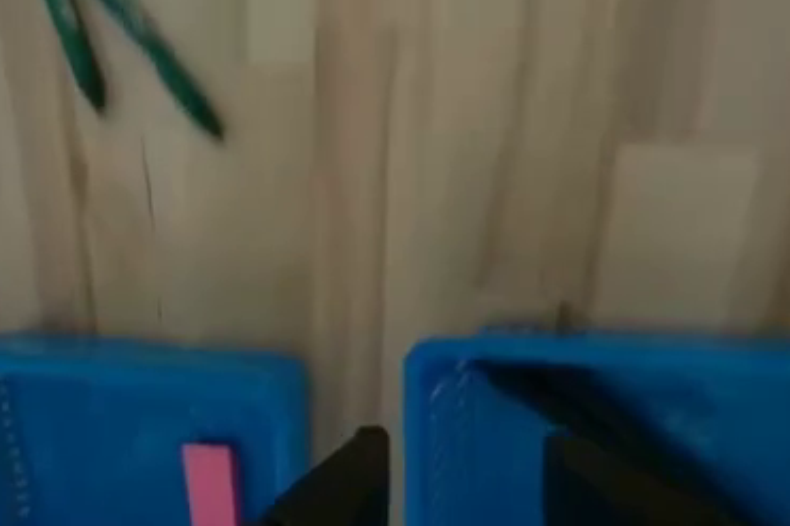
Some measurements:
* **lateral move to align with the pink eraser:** left by 90 mm
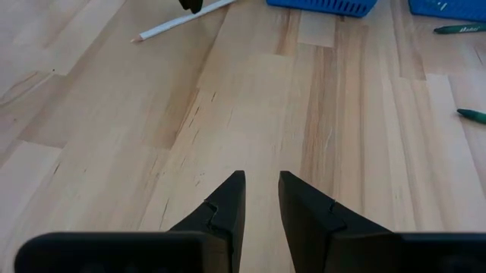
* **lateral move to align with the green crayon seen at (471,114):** right by 204 mm
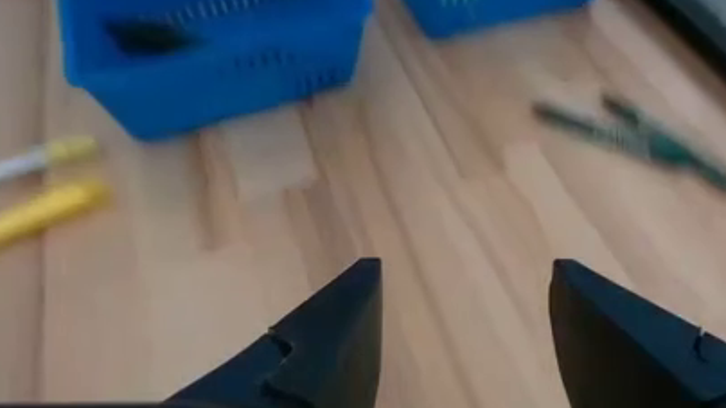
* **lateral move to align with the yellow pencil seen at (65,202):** left by 184 mm
